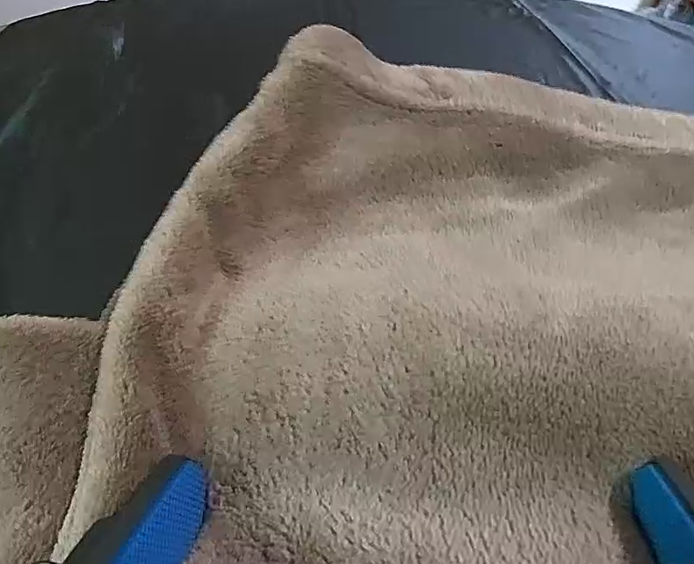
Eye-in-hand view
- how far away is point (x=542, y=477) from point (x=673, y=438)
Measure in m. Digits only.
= 0.033
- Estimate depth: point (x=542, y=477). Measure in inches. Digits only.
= 3.9
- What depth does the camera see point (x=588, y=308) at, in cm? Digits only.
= 12.4
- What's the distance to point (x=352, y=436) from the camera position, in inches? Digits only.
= 4.4
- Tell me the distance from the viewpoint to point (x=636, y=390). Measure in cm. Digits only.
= 10.8
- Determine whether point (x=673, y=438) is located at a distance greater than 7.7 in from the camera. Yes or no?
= No
